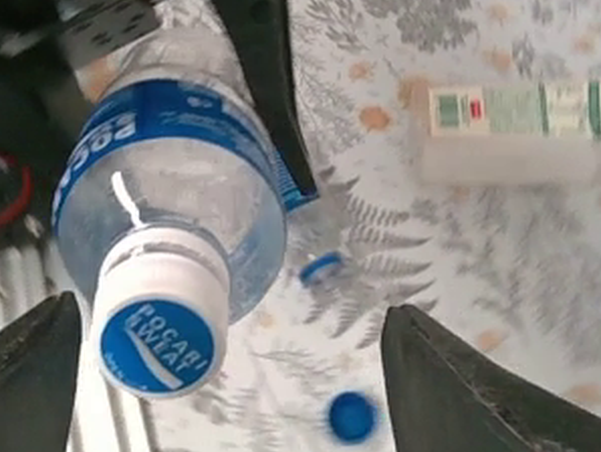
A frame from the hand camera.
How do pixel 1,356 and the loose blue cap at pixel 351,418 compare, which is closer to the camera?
pixel 1,356
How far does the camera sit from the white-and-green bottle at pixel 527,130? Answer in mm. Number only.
509
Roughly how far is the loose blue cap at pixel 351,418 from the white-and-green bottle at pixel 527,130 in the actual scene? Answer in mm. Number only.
210
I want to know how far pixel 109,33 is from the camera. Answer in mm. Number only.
269
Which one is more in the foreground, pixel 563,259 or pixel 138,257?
pixel 138,257
